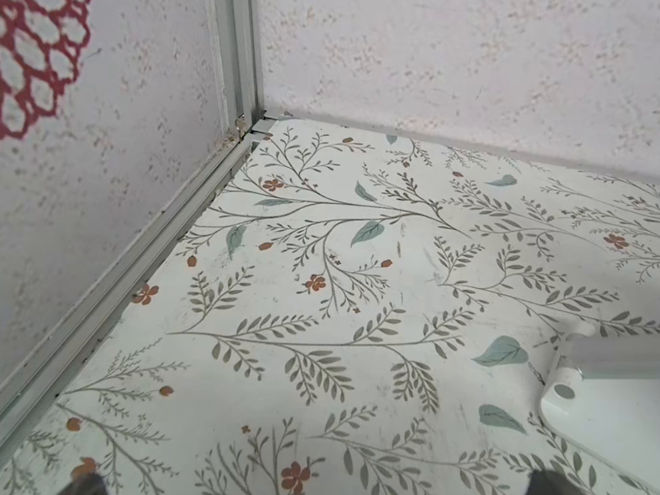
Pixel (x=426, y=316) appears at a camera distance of 27.0 centimeters.
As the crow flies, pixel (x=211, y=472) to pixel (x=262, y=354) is 6.3 centimeters.
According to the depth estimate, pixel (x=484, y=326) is 26.6 centimeters from the camera.
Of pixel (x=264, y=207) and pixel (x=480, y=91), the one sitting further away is pixel (x=480, y=91).
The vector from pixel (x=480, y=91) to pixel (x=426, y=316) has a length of 24.7 centimeters.
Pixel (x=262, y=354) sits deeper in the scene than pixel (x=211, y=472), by 4.5 centimeters.
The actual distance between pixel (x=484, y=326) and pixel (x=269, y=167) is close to 21.2 centimeters.
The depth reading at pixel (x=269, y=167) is 37.7 centimeters.
